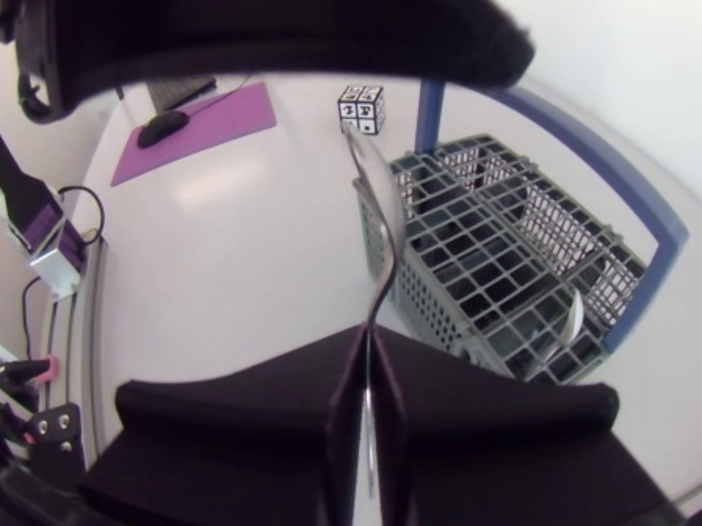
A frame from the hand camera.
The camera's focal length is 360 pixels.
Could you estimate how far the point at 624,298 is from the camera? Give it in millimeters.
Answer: 188 mm from the camera.
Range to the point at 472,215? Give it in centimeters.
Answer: That's 24.8 cm.
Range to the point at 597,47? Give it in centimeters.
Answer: 45.7 cm from the camera.
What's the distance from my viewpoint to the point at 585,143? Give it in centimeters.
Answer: About 13.9 cm.
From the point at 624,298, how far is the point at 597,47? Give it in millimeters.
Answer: I get 576 mm.
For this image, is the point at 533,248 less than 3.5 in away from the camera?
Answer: no
